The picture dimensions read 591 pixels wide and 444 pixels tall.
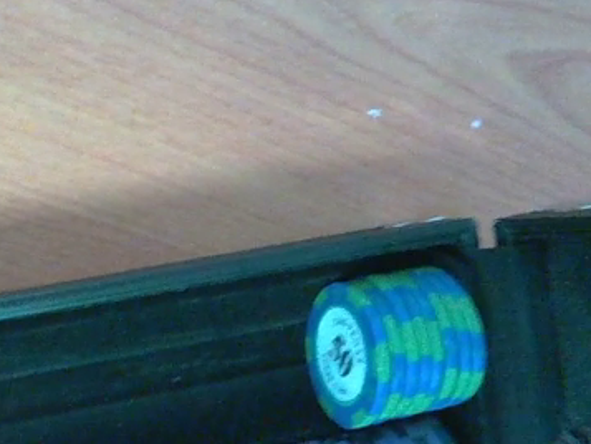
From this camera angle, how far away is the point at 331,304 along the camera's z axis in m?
0.186

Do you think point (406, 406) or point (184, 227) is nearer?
point (406, 406)

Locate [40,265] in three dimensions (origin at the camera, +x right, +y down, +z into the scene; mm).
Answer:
(-75, 13, 184)

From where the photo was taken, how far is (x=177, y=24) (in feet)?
0.637

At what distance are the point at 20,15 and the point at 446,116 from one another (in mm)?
137

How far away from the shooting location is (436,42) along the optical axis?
0.714 feet

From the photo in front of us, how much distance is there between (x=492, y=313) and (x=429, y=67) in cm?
8.4

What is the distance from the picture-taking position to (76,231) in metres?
0.187

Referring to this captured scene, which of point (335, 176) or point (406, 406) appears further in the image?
point (335, 176)

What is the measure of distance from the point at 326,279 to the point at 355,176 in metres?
0.036

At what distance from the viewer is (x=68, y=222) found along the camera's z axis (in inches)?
7.34

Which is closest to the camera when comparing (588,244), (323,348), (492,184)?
(588,244)

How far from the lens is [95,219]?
0.619 feet

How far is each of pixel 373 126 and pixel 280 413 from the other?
0.310 ft

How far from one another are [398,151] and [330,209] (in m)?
0.030

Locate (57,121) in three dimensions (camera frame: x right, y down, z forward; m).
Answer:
(-0.070, -0.030, 0.185)

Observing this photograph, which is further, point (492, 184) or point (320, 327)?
point (492, 184)

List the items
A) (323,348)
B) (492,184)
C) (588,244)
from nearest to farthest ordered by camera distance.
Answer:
(588,244), (323,348), (492,184)

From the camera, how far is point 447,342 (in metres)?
0.171

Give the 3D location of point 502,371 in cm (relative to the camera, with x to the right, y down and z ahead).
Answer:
(5.5, 4.0, 18.0)

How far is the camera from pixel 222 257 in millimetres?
174

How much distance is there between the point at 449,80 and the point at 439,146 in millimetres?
22

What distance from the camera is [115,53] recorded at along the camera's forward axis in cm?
18.9
